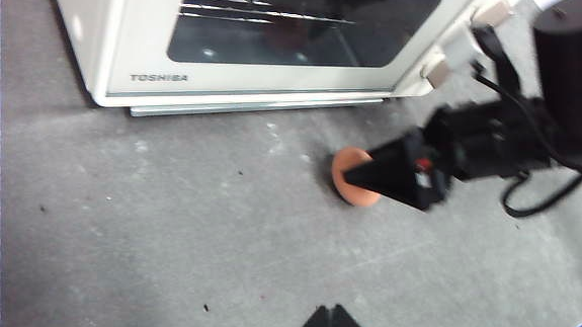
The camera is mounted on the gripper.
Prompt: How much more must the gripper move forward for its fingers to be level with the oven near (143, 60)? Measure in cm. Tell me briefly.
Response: 21.4 centimetres in the pointing direction.

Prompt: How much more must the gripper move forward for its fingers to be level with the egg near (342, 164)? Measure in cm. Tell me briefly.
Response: 30.6 centimetres in the pointing direction.

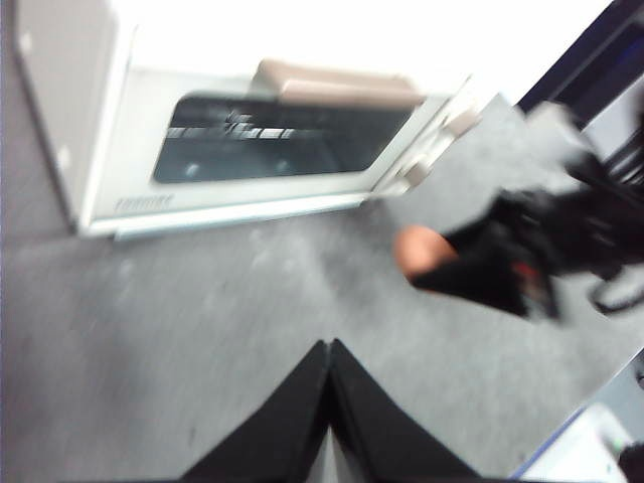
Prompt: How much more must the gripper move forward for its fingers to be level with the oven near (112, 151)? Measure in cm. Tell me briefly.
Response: 17.3 centimetres in the pointing direction.

